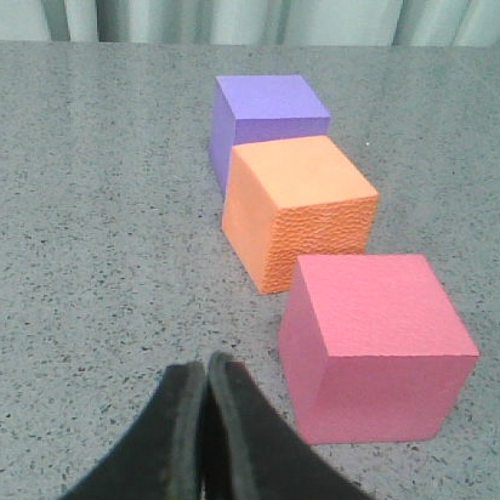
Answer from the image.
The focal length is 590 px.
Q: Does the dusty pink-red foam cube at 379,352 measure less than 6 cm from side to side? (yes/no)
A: no
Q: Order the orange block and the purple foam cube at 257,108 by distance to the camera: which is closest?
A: orange block
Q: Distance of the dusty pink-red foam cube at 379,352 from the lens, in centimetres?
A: 22
